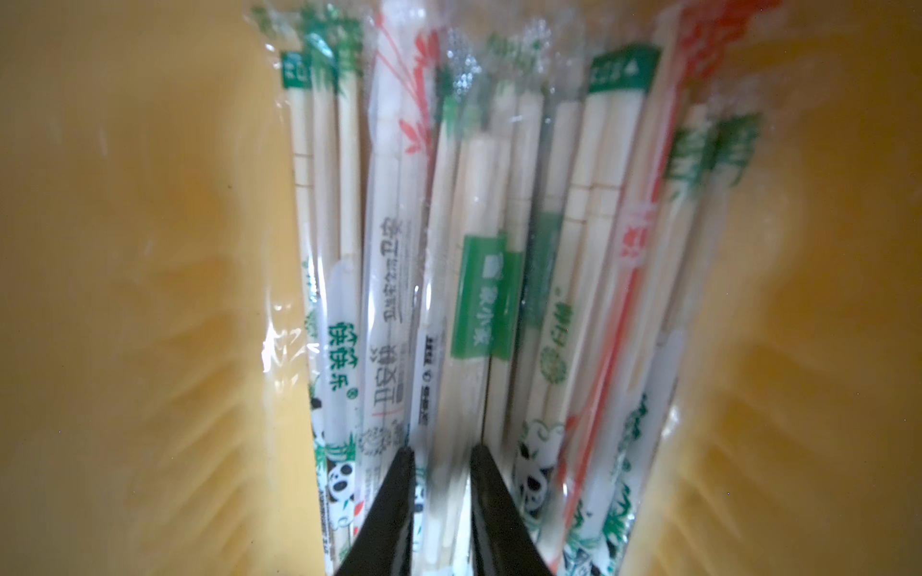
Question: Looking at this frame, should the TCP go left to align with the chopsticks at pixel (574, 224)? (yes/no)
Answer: No.

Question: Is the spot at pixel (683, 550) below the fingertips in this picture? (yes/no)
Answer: Yes.

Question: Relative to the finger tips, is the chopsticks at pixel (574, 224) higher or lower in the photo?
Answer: Higher.

